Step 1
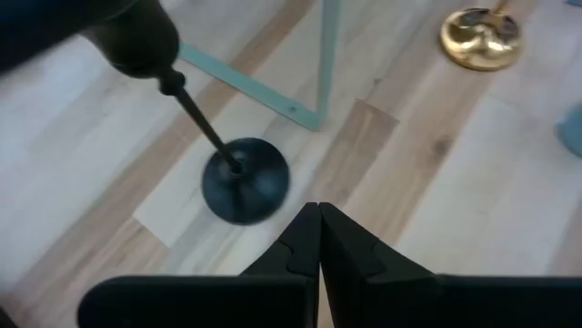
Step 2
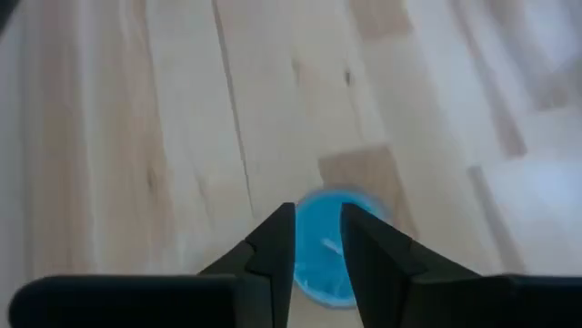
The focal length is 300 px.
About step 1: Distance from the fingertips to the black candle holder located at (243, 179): 12.7cm.
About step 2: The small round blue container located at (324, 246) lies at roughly 13.5cm from the camera.
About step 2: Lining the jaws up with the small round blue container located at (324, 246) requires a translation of 0.5cm to the right and 2.5cm down.
